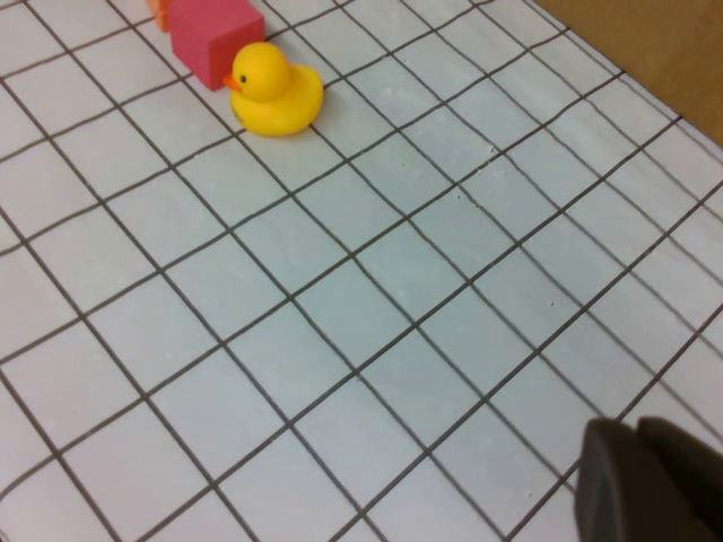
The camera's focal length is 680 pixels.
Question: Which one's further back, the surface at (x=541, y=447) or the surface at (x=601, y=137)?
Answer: the surface at (x=601, y=137)

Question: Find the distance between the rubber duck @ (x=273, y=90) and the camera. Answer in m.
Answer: 0.358 m

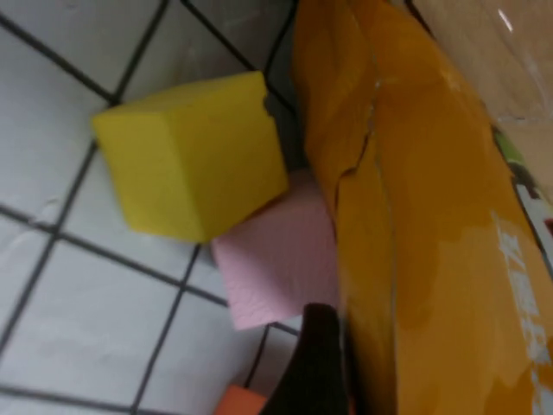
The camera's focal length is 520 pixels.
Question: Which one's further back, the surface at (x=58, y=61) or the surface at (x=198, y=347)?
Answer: the surface at (x=198, y=347)

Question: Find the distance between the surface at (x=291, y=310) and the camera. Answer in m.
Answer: 0.175 m

